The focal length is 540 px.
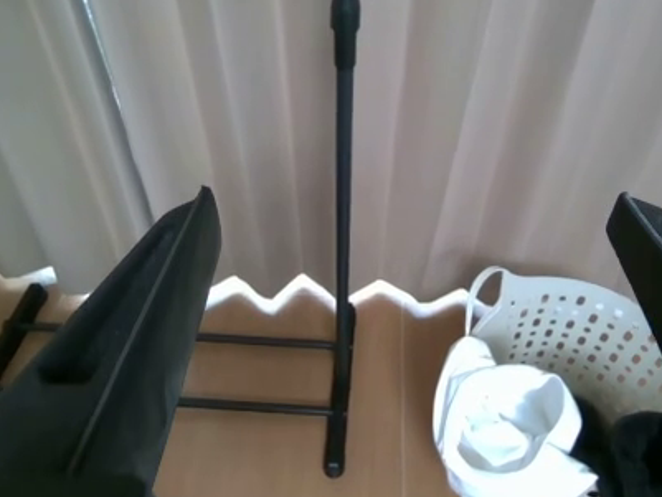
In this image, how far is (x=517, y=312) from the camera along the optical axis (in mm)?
1001

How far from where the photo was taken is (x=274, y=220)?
3.850 ft

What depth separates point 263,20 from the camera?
2.867ft

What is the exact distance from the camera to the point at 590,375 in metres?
1.071

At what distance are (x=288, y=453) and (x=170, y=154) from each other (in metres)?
0.629

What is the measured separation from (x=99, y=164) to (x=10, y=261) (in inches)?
16.25

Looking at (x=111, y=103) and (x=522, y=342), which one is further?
(x=522, y=342)

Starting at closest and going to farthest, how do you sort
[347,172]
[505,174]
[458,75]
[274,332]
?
[347,172]
[458,75]
[505,174]
[274,332]

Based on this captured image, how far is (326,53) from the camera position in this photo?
2.861ft

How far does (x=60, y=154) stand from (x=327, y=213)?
53.8cm

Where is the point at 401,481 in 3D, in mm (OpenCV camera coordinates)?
(142, 455, 1045)

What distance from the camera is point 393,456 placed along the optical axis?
3.541 feet

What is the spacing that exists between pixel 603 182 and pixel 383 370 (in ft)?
2.027

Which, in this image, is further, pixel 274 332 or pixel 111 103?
pixel 274 332

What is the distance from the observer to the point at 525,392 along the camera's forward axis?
802mm

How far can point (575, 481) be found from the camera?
2.324 ft

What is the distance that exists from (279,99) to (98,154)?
1.249 ft

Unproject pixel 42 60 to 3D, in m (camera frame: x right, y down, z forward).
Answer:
(-0.497, -0.328, 0.965)

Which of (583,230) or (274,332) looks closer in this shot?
(583,230)

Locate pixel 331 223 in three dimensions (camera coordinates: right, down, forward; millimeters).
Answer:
(5, -54, 1159)

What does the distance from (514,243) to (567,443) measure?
0.495 meters

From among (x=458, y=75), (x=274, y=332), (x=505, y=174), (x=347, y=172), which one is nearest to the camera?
(x=347, y=172)

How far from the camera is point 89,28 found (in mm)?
856
